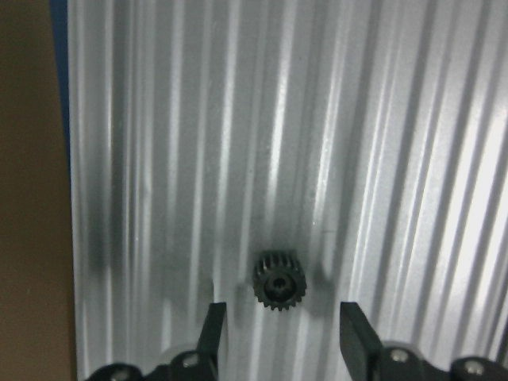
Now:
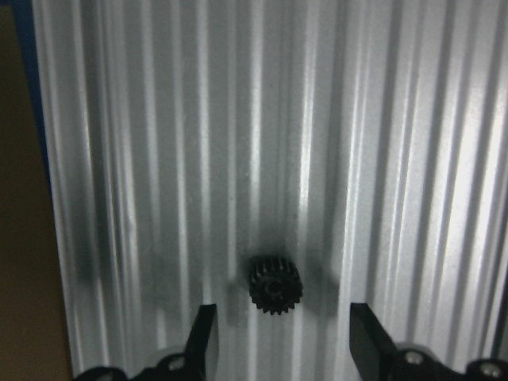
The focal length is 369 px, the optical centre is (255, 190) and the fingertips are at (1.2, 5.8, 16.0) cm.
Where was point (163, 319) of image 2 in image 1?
[170, 315]
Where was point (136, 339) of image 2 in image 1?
[141, 336]
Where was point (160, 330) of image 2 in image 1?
[166, 327]
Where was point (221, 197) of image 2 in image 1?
[239, 168]
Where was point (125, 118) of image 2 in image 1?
[150, 80]
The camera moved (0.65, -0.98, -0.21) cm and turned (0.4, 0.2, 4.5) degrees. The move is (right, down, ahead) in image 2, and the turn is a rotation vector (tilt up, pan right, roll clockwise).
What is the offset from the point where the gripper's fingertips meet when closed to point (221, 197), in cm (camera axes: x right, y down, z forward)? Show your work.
Match in image 1: (239, 168)
Lens distortion: small
Without the rotation = (239, 168) rotated by (-0.4, -0.2, -4.5) degrees = (236, 172)
Parallax in y = 172 − 197 = -25 px
Pixels from centre = 172 − 190 = -18 px
Depth = (focal length × move down − pixels from centre × move ahead) ÷ parallax = (369 × (-0.98) − (-18) × (-0.21)) ÷ (-25) = (-361.62 − 3.78) ÷ (-25) = -365.4 ÷ (-25) = 14.6 cm
Right of the camera = (x − centre x) × depth ÷ focal length = (221 − 255) × 14.6 ÷ 369 = -1.3 cm
Down from the camera = (y − centre y) × depth ÷ focal length = (197 − 190) × 14.6 ÷ 369 = 0.3 cm
From the fingertips = (right, down, depth) − fingertips = (-1.3, 0.3, 14.6) − (1.2, 5.8, 16.0) = (-2.5, -5.5, -1.4) cm
If I closed now, would that point be between the fingertips? no
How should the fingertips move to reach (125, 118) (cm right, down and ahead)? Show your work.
Match in image 1: (150, 80)
Lens distortion: small
Without the rotation = (150, 80) rotated by (-0.4, -0.2, -4.5) degrees = (141, 91)
Parallax in y = 91 − 118 = -27 px
Pixels from centre = 91 − 190 = -99 px
Depth = (focal length × move down − pixels from centre × move ahead) ÷ parallax = (369 × (-0.98) − (-99) × (-0.21)) ÷ (-27) = (-361.62 − 20.79) ÷ (-27) = -382.41 ÷ (-27) = 14.2 cm
Right of the camera = (x − centre x) × depth ÷ focal length = (125 − 255) × 14.2 ÷ 369 = -5.0 cm
Down from the camera = (y − centre y) × depth ÷ focal length = (118 − 190) × 14.2 ÷ 369 = -2.8 cm
From the fingertips = (right, down, depth) − fingertips = (-5.0, -2.8, 14.2) − (1.2, 5.8, 16.0) = (-6.2, -8.6, -1.8) cm
If I closed now, would that point be between the fingertips? no
